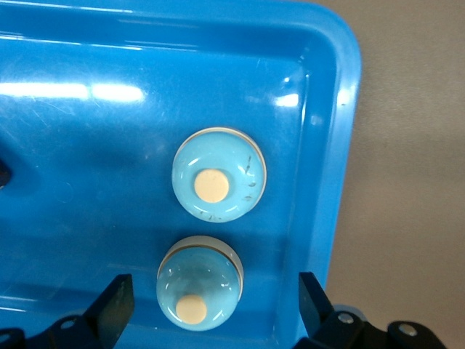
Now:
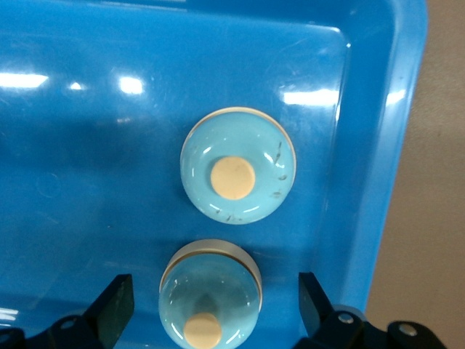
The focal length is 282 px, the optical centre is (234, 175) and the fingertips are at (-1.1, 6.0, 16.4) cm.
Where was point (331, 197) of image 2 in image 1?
[297, 198]
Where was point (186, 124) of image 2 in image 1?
[177, 141]
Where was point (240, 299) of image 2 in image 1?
[223, 284]
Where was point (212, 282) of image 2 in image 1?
[199, 270]
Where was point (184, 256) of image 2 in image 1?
[177, 249]
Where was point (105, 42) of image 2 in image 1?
[109, 75]
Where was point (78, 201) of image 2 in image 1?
[88, 205]
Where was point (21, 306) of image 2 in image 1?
[40, 296]
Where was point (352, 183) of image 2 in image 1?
[310, 188]
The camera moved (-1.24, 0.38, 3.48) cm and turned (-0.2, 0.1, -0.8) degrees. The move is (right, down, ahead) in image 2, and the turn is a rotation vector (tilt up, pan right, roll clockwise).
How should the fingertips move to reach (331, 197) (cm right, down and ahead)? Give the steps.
Match in image 1: (297, 198)
Lens distortion: small
With the camera's turn undone = (297, 198) rotated by (0.2, -0.1, 0.8) degrees = (296, 198)
Parallax in x = 296 - 331 = -35 px
Pixels from centre = 296 - 234 = 62 px
Depth = (focal length * move right - pixels from centre * move ahead) / parallax = (282 * (-1.24) - 62 * 3.48) / (-35) = (-349.68 - 215.76) / (-35) = -565.44 / (-35) = 16.2 cm
Right of the camera = (x - centre x) * depth / focal length = (331 - 234) * 16.2 / 282 = 5.6 cm
Down from the camera = (y - centre y) * depth / focal length = (197 - 175) * 16.2 / 282 = 1.3 cm
Offset = (right, down, depth) - fingertips = (5.6, 1.3, 16.2) - (-1.1, 6.0, 16.4) = (6.7, -4.7, -0.2) cm
Would the fingertips close on that exact spot? no
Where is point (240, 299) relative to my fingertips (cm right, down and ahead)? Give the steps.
Match in image 1: (223, 284)
Lens distortion: small
With the camera's turn undone = (223, 284) rotated by (0.2, -0.1, 0.8) degrees = (221, 283)
Parallax in x = 221 - 240 = -19 px
Pixels from centre = 221 - 234 = -13 px
Depth = (focal length * move right - pixels from centre * move ahead) / parallax = (282 * (-1.24) - (-13) * 3.48) / (-19) = (-349.68 - (-45.24)) / (-19) = -304.44 / (-19) = 16.0 cm
Right of the camera = (x - centre x) * depth / focal length = (240 - 234) * 16.0 / 282 = 0.3 cm
Down from the camera = (y - centre y) * depth / focal length = (299 - 175) * 16.0 / 282 = 7.0 cm
Offset = (right, down, depth) - fingertips = (0.3, 7.0, 16.0) - (-1.1, 6.0, 16.4) = (1.4, 1.0, -0.4) cm
Would the fingertips close on that exact spot? maybe
